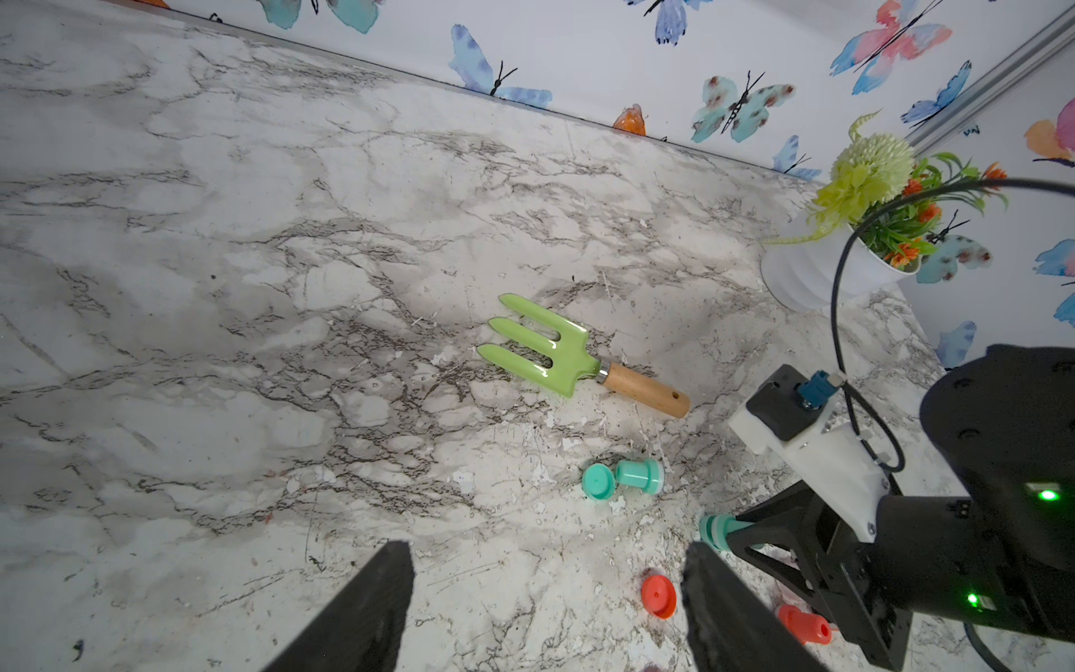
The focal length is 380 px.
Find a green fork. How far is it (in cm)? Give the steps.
Position in the image: (576, 365)
Opposite edges: (489, 321), (683, 415)
Apparent span = √((683 - 489)² + (415 - 321)²) = 216 px
Actual span ≈ 18.9 cm
Distance from the camera = focal length · actual span / apparent span = 380 · 18.9 / 216 = 33.2 cm
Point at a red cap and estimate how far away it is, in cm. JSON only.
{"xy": [658, 591], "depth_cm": 28.9}
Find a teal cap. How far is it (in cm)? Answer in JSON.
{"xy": [599, 481], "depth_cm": 30.4}
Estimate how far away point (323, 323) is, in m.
0.279
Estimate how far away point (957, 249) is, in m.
0.624
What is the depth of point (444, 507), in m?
0.262
